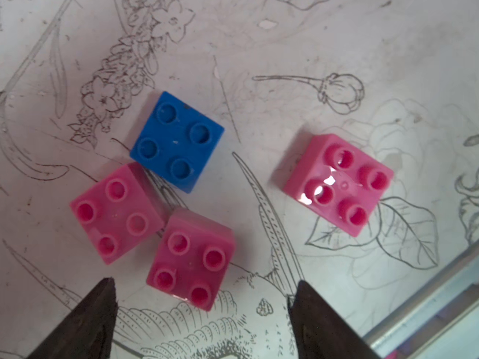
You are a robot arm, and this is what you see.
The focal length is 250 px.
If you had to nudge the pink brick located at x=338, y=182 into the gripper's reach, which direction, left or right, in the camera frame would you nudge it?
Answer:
Left
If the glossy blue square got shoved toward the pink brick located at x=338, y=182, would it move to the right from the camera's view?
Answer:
Yes
